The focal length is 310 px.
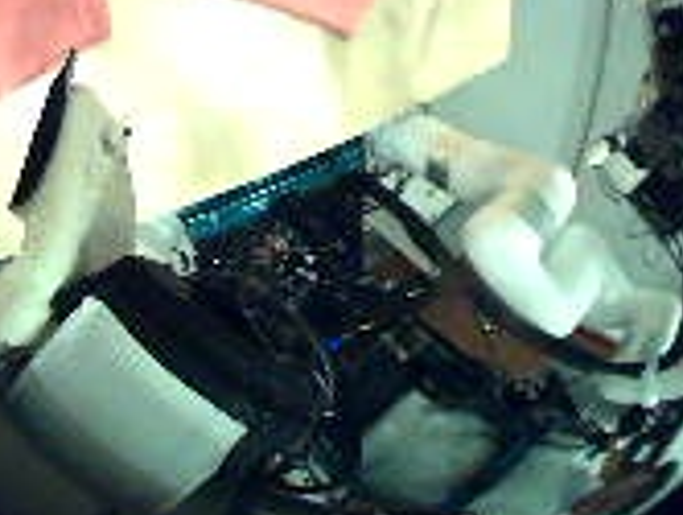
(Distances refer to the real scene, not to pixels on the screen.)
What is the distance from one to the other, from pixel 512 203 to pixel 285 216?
338 mm

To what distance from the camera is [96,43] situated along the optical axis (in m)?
0.182

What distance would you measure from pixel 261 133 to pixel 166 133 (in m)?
0.112

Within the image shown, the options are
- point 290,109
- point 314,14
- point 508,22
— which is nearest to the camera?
point 314,14

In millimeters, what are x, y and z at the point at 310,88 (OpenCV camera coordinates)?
(-37, -196, 341)

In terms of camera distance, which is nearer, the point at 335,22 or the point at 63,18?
the point at 63,18

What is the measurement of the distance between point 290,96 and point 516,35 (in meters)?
1.045

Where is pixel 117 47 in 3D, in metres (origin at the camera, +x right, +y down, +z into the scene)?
(-0.208, -0.157, 0.196)

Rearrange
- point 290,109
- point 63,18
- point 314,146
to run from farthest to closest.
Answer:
point 314,146 > point 290,109 > point 63,18

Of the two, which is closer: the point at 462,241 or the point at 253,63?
the point at 253,63

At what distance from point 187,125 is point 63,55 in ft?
0.477

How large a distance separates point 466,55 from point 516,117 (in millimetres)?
817

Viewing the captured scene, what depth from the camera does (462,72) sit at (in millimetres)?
502

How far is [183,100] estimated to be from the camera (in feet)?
0.885

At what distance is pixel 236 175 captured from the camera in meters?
0.373

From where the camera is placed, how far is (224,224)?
0.480 metres

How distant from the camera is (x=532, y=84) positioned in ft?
3.187

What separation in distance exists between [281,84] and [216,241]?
27.8 cm

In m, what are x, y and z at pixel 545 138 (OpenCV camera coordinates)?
(0.819, -0.360, 1.101)

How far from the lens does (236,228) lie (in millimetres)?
502

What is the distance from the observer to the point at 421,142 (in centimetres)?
45.9

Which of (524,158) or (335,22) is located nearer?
(335,22)

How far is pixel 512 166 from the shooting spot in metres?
0.384
